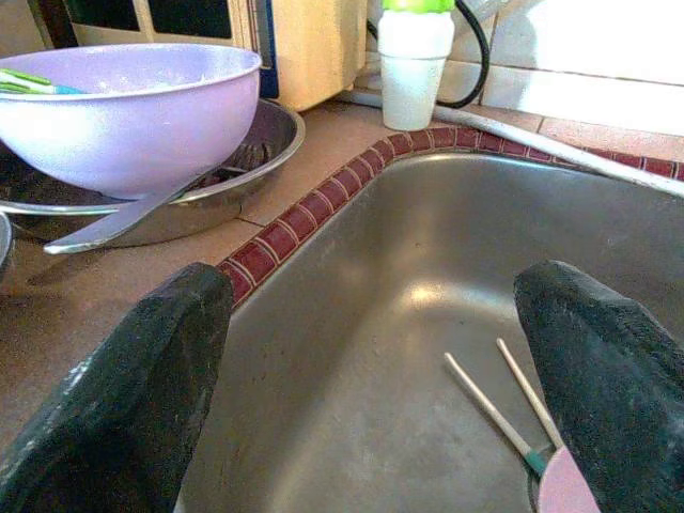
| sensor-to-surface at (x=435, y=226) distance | 346 millimeters |
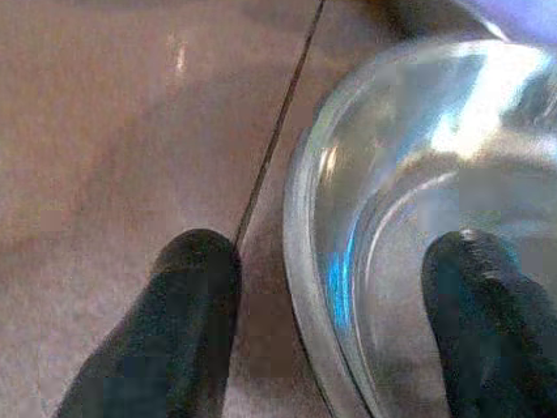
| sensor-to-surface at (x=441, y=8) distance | 184 millimeters |
